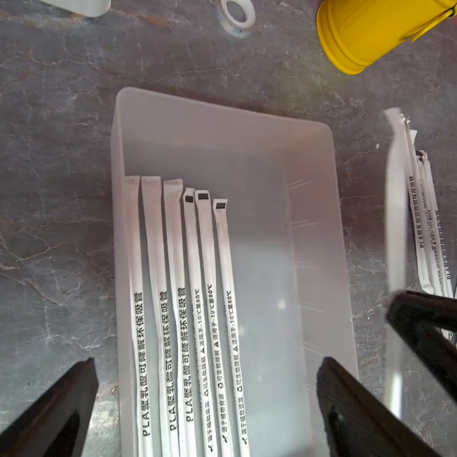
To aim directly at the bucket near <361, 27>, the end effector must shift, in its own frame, up.
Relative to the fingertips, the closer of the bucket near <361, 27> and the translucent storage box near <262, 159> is the translucent storage box.
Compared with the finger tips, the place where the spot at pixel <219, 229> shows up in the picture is higher.
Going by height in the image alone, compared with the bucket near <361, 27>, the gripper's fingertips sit lower.
